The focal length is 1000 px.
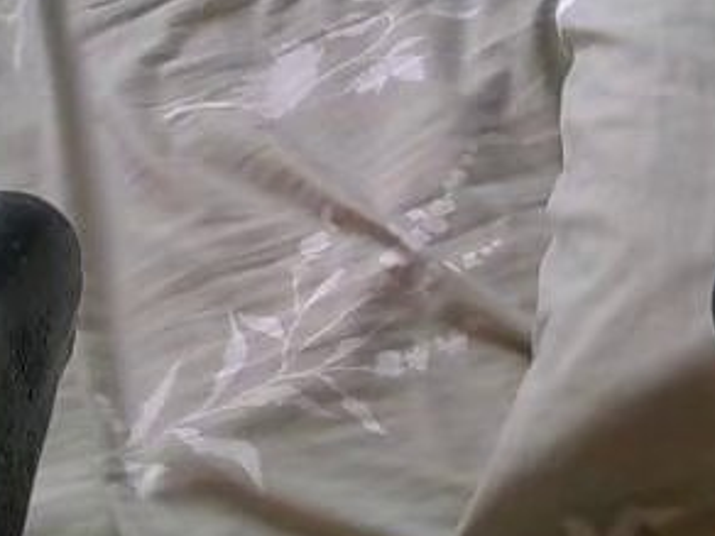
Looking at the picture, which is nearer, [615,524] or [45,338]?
[45,338]

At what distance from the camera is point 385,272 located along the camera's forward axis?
1.594 feet

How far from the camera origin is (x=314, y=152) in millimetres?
545

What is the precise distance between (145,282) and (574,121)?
23.3 cm

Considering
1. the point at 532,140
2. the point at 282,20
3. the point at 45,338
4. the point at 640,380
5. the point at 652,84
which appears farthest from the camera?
the point at 282,20

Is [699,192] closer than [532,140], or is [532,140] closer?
[699,192]

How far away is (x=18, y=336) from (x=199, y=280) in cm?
42.7

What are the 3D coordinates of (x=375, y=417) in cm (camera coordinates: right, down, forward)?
(0.7, 6.7, 44.6)

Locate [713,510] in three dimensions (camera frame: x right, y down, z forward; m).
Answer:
(0.127, 0.086, 0.360)

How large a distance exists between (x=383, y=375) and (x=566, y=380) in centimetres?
11.7

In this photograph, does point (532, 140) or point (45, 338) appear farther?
point (532, 140)

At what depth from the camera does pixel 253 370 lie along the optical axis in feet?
1.538

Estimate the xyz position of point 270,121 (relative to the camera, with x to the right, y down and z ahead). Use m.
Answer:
(-0.051, -0.085, 0.567)

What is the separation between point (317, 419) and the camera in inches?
17.67

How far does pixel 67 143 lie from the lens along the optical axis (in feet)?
1.918

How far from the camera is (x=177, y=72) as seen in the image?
606 millimetres

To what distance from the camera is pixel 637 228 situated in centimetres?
37.3

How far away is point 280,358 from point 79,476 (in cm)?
10.7

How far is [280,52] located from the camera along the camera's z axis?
23.66 inches

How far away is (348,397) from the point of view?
1.486 ft

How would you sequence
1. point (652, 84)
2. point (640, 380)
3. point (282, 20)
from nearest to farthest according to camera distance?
point (640, 380), point (652, 84), point (282, 20)

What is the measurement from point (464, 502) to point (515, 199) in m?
0.159

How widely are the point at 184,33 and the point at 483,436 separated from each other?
0.338 meters
